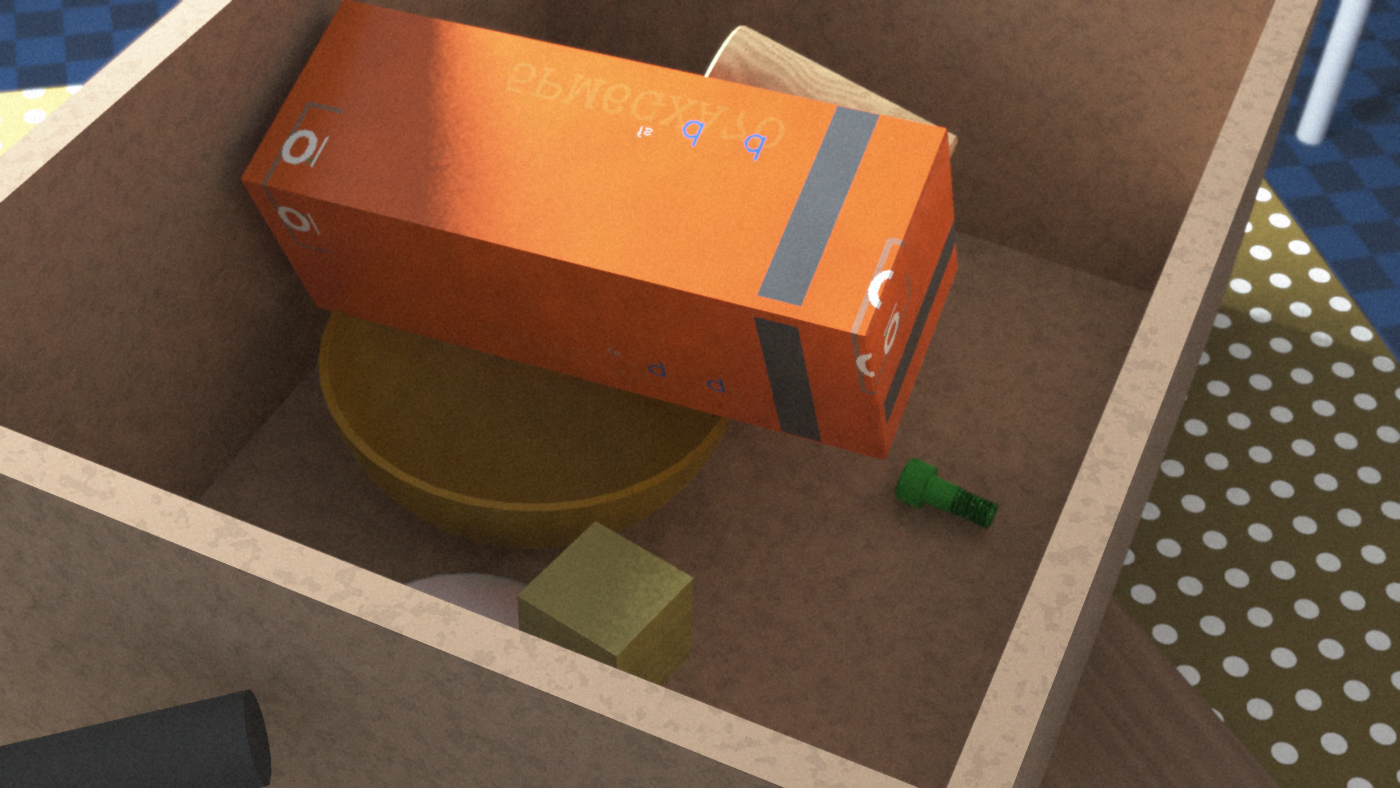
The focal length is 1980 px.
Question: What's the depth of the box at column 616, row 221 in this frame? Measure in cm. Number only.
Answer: 56.8

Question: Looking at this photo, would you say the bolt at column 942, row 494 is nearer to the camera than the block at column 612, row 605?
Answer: Nope

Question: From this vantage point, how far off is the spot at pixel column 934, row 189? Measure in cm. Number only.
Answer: 56.8

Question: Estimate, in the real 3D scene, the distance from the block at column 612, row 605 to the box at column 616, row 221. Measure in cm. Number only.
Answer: 11.0

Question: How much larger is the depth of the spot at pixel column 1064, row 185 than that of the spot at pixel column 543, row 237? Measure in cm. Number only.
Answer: 18.4

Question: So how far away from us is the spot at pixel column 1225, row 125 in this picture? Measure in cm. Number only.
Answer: 56.5

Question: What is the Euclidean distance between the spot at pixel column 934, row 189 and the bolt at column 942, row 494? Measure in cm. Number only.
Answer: 13.7

